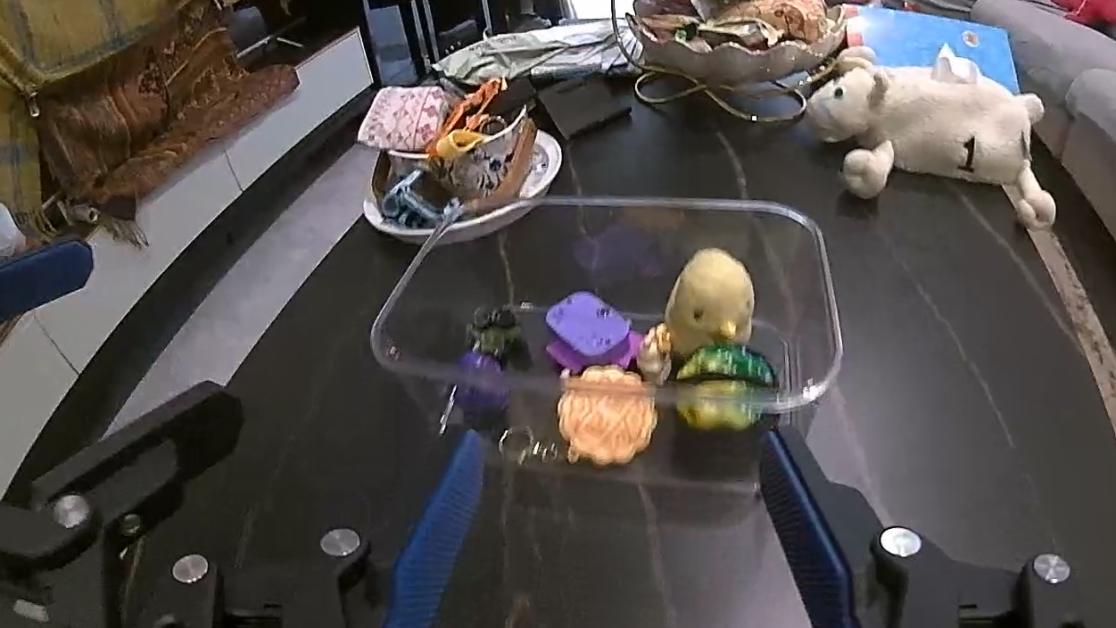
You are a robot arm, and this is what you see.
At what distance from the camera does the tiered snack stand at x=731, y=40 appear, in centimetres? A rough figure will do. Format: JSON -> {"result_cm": 56}
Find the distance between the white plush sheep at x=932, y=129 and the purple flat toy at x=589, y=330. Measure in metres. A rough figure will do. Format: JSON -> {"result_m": 0.41}
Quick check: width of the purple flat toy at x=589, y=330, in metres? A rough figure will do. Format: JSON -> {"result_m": 0.05}
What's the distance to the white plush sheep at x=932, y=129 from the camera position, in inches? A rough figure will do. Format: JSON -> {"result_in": 19}
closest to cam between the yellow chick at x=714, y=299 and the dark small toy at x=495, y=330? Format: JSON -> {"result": "yellow chick"}
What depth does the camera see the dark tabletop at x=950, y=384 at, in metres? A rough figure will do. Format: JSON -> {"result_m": 0.32}
